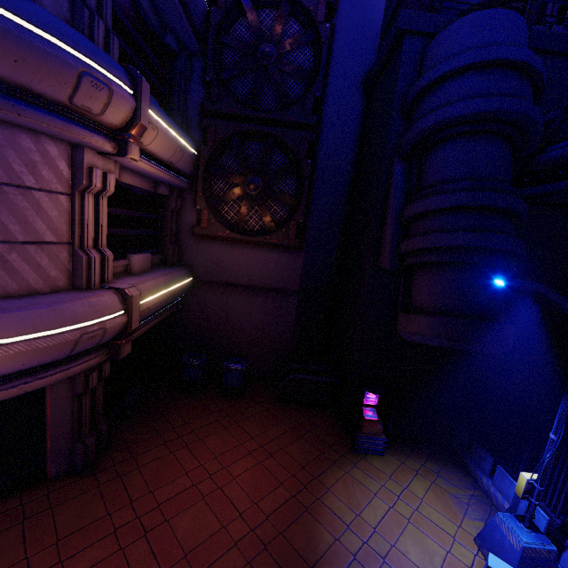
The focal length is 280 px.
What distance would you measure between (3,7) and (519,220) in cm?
1041

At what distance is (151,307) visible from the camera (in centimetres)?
808

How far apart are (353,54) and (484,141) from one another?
739 centimetres

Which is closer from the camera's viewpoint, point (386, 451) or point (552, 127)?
point (552, 127)

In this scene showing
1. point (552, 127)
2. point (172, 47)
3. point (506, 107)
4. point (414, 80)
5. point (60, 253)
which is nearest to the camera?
point (60, 253)

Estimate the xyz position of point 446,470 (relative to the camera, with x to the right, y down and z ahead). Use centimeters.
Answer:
(497, 570, 867)

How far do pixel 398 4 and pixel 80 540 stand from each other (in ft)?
56.1

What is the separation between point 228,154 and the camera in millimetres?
10477

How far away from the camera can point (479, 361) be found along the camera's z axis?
9625mm

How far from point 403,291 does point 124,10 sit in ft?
33.9

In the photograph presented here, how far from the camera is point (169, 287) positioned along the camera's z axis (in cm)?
935

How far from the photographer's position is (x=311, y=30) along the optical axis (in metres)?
9.46

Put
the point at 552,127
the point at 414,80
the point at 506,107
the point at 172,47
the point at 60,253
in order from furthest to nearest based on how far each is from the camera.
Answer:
the point at 172,47, the point at 414,80, the point at 552,127, the point at 506,107, the point at 60,253

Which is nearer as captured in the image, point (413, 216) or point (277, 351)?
point (413, 216)

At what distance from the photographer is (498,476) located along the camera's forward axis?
7.71 meters

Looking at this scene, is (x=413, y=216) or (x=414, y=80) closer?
(x=413, y=216)

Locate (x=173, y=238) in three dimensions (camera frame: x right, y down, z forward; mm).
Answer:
(-4328, -1790, 11125)

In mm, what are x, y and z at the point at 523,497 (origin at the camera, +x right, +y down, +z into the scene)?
(5004, 4465, 5941)

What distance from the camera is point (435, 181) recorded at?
7504 mm

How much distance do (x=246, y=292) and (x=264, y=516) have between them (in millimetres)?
7370

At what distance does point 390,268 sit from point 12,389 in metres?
8.99

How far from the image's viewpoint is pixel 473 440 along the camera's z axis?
8766 millimetres

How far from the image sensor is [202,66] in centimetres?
1038
